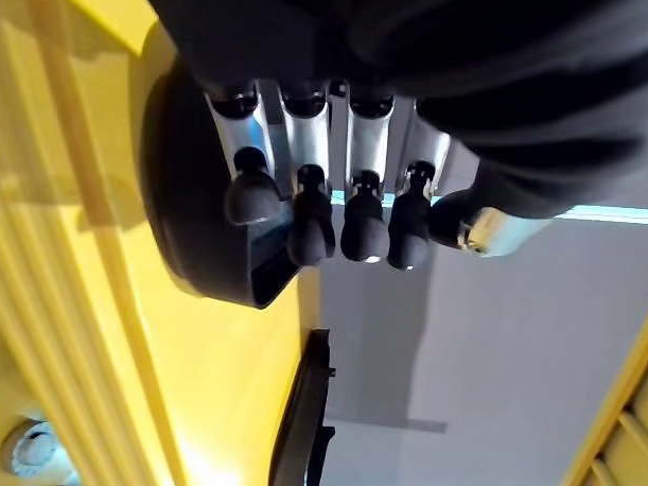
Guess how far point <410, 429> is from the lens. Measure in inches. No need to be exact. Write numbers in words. Forty inches.
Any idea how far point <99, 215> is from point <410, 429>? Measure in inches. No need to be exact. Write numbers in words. Forty-four inches.
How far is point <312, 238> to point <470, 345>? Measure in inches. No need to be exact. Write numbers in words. Thirty-six inches.
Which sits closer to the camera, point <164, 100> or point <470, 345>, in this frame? Point <164, 100>.
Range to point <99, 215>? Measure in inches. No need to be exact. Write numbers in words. Five inches.
